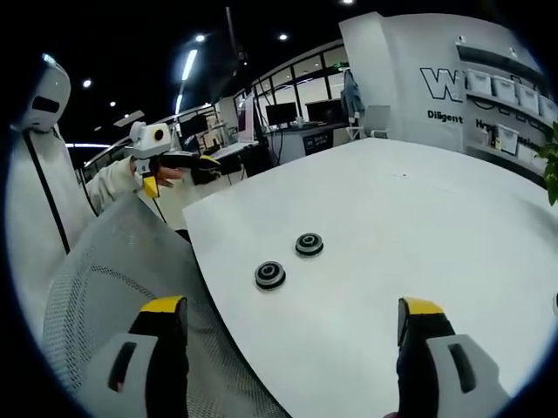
more distant of the surface at (416, 212) / the surface at (393, 162)	the surface at (393, 162)
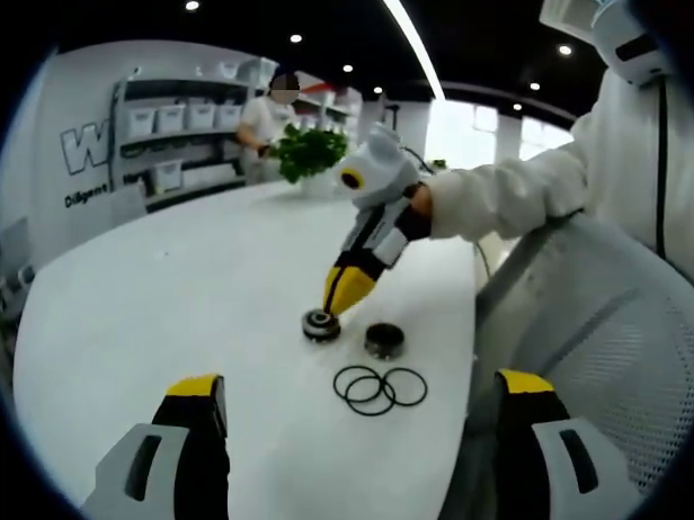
more distant of the surface at (490, 194) / the surface at (450, 144)	the surface at (450, 144)
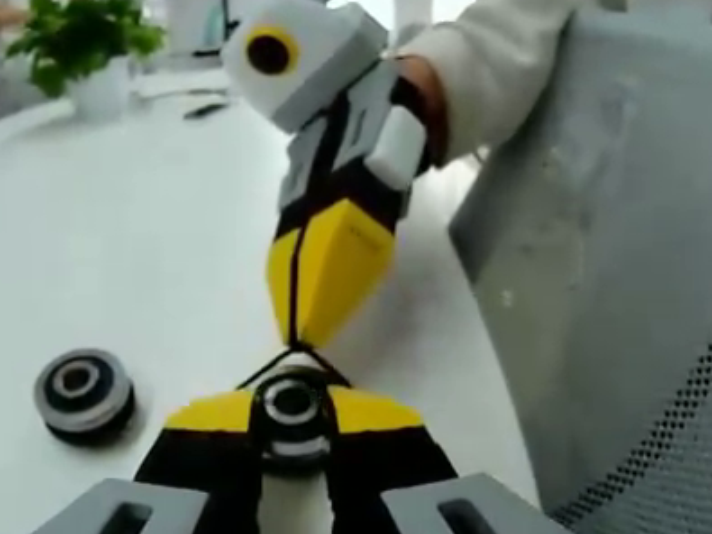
more distant of the surface at (110, 412) / the surface at (267, 181)	the surface at (267, 181)
